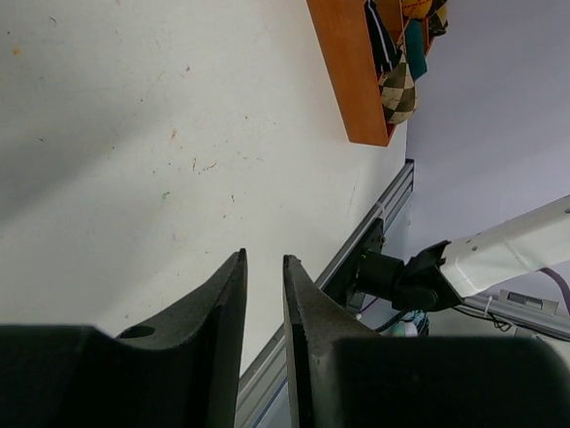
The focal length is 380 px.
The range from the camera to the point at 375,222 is 0.610 m.
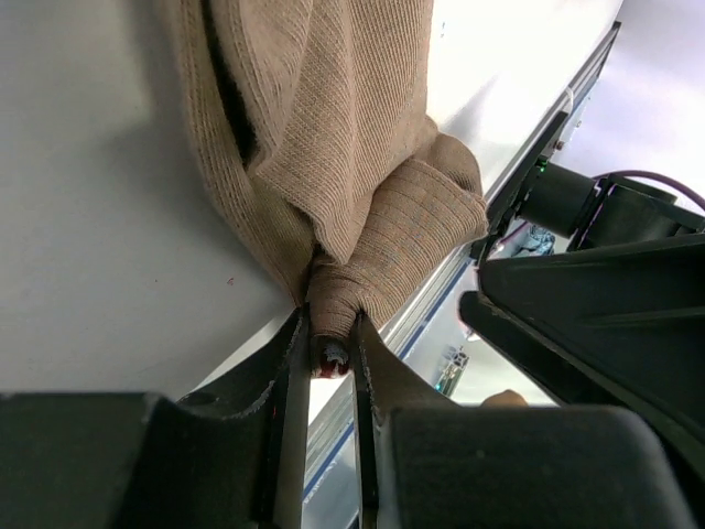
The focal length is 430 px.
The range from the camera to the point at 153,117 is 0.077 m.
